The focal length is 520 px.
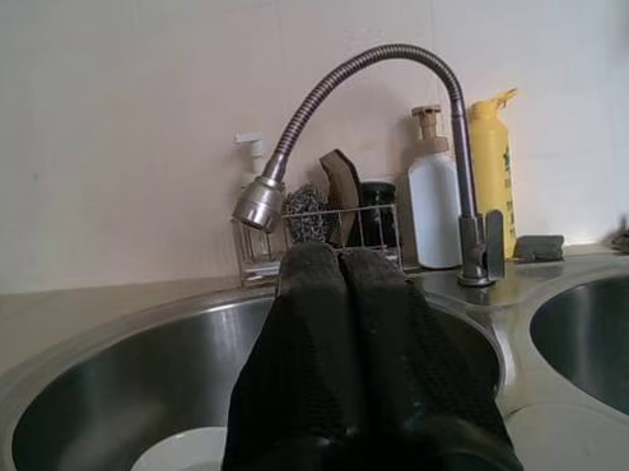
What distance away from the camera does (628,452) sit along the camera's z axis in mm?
255

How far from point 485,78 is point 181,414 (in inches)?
20.18

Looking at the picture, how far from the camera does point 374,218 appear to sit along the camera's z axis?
60.1 centimetres

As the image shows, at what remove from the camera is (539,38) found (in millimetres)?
595

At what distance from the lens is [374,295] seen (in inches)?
2.96

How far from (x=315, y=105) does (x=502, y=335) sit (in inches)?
9.88

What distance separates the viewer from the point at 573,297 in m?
0.50

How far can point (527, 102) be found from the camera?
607 millimetres

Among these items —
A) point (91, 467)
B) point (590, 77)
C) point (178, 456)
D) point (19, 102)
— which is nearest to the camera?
point (91, 467)

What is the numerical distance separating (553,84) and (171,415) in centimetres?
56.5

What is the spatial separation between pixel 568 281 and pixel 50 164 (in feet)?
2.29

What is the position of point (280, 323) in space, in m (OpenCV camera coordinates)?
(-0.005, 0.012, 0.073)

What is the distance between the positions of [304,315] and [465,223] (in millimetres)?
490

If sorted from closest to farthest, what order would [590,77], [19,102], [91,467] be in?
[91,467] < [590,77] < [19,102]

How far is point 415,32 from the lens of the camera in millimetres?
615

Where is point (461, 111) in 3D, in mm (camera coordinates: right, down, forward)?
(146, -124, 510)

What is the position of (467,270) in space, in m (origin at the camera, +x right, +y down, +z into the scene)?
(0.159, 0.036, 0.543)

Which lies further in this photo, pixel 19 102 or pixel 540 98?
pixel 19 102

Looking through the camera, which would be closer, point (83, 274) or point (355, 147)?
point (355, 147)

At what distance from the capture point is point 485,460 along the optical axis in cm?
5.8

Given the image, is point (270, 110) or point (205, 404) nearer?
point (205, 404)

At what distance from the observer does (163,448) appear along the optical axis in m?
0.52

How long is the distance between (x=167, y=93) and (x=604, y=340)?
0.58 metres
